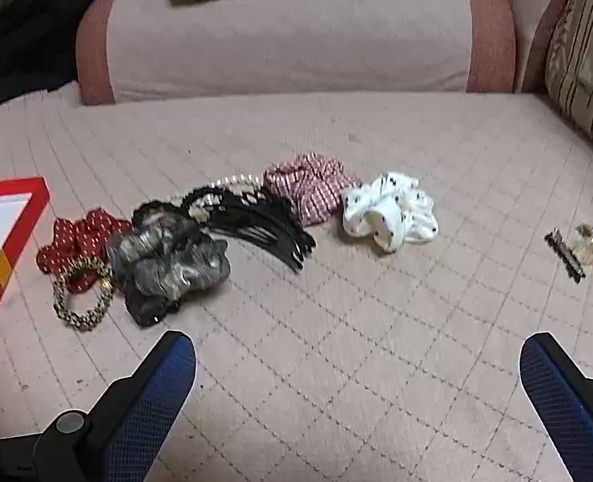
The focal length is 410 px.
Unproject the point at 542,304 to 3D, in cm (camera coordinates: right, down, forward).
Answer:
(19.8, 5.5, 29.1)

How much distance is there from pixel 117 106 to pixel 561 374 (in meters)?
0.71

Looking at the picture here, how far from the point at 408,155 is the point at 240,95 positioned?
305 millimetres

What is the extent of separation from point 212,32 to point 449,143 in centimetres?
40.6

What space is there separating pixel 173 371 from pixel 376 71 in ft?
2.03

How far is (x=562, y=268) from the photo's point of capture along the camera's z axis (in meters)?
0.32

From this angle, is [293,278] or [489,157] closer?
[293,278]

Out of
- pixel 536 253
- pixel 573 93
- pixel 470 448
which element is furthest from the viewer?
pixel 573 93

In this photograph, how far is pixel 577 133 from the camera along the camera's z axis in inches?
20.20

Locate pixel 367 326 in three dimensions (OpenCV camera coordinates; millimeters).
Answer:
(52, 64, 300)

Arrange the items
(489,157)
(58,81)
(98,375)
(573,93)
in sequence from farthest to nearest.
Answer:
(58,81) > (573,93) > (489,157) > (98,375)

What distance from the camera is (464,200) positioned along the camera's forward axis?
15.66 inches

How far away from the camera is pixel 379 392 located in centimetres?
25.8

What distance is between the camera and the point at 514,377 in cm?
24.7

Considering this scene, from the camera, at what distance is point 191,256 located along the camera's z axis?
0.962ft

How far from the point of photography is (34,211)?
1.299 feet

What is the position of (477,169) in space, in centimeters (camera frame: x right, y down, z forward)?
(20.6, -8.1, 43.6)

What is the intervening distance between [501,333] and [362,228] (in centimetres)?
14.3

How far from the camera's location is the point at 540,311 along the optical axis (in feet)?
0.94

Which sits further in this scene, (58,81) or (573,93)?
(58,81)

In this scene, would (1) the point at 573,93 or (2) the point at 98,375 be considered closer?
(2) the point at 98,375

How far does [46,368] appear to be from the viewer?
27.1 cm

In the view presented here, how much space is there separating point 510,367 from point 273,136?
15.09 inches
